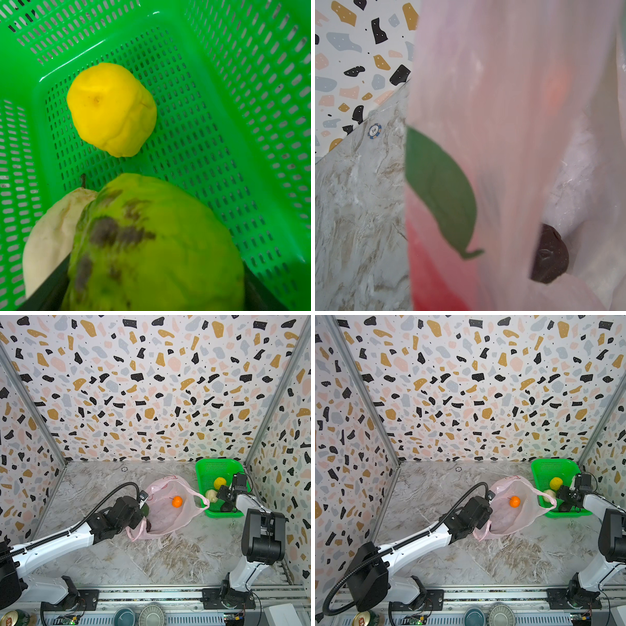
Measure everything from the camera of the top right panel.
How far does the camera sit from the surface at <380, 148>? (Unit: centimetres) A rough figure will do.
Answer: I'd estimate 41 centimetres.
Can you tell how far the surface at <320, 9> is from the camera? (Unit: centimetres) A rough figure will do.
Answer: I'd say 34 centimetres.
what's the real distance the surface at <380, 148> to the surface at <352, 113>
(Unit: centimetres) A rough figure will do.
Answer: Roughly 16 centimetres.
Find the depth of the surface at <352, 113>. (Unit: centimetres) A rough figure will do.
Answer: The surface at <352, 113> sits about 48 centimetres away.
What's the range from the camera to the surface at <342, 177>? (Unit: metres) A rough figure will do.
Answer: Depth: 0.43 metres.
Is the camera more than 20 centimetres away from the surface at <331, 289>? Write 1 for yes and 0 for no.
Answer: 1
